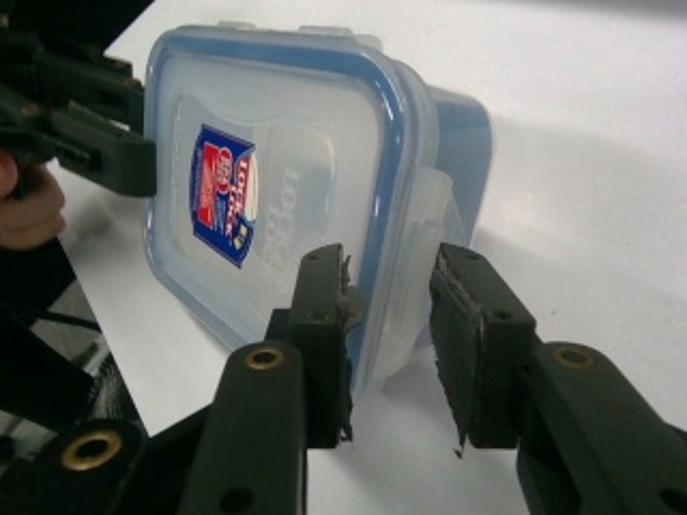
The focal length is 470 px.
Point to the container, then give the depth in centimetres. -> (271, 151), 12.6 cm
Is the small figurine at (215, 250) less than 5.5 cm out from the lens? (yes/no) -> I'd need a view that shows the small figurine, and this one doesn't.
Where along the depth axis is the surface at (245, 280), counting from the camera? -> Roughly 15.4 cm.
